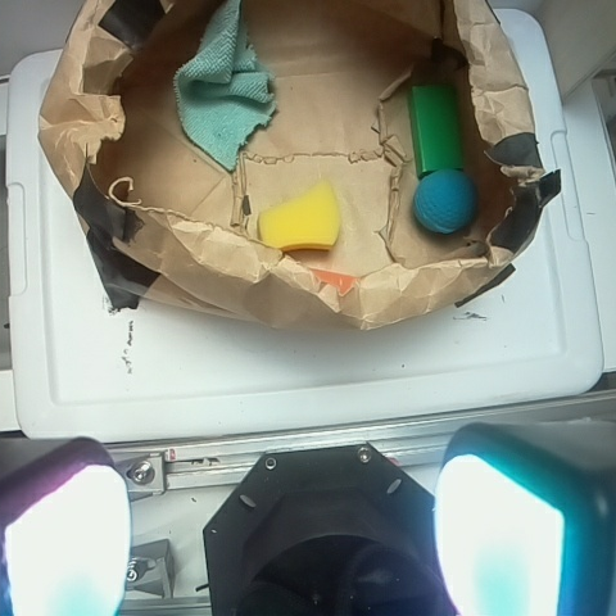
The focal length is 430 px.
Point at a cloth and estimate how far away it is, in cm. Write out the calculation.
Position in the image: (226, 84)
Endpoints: (195, 56), (272, 114)
Size in pixels = √((272 - 195)² + (114 - 56)²) = 96 px
Real size ≈ 6.4 cm
Distance from the camera = focal length · real size / size in pixels = 430 · 6.4 / 96 = 28.7 cm
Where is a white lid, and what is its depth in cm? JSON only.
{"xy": [302, 366], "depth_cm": 29.9}
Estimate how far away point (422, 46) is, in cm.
29.7
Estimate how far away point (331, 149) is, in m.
0.304
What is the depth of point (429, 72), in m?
0.297
